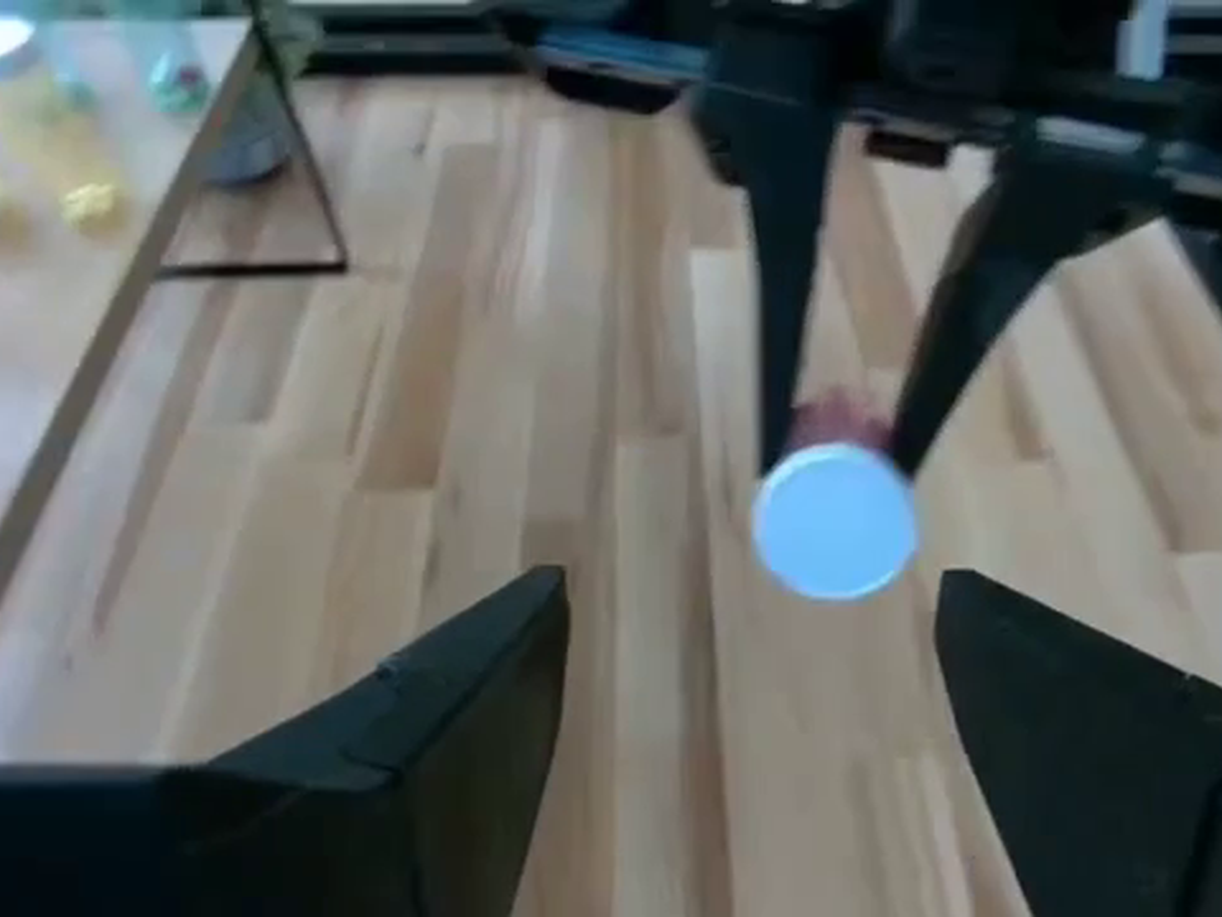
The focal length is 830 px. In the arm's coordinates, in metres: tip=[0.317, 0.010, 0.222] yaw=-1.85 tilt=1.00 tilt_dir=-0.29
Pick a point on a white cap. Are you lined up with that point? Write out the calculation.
White cap: at (833, 508)
Spot straight below the gripper: (719, 913)
Error right in the image ≈ 0.015 m
Error up in the image ≈ 0.037 m
Image right, in the arm's axes = (cos(yaw), sin(yaw)) = (cos(-1.85), sin(-1.85)) = (-0.276, -0.961)
Image up, in the arm's axes = (-sin(yaw), cos(yaw)) = (0.961, -0.276)
Move = error right × image right + error up × image up = 0.015 × (-0.276, -0.961) + 0.037 × (0.961, -0.276) = (0.031, -0.025) m
New position = tip + move = (0.317, 0.010) + (0.031, -0.025) = (0.348, -0.015) m
Distance to move = √(0.031² + (-0.025)²) = 0.040 m
Lined up (within 0.02 m)? 0.040 ≥ 0.02, so no
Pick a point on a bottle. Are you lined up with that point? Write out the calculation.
Bottle: at (36, 123)
Spot straight below the gripper: (719, 913)
Error right in the image ≈ -0.222 m
Error up in the image ≈ 0.194 m
Image right, in the arm's axes = (cos(yaw), sin(yaw)) = (cos(-1.85), sin(-1.85)) = (-0.276, -0.961)
Image up, in the arm's axes = (-sin(yaw), cos(yaw)) = (0.961, -0.276)
Move = error right × image right + error up × image up = -0.222 × (-0.276, -0.961) + 0.194 × (0.961, -0.276) = (0.248, 0.160) m
New position = tip + move = (0.317, 0.010) + (0.248, 0.160) = (0.565, 0.170) m
Distance to move = √(0.248² + 0.160²) = 0.295 m
Lined up (within 0.02 m)? 0.295 ≥ 0.02, so no
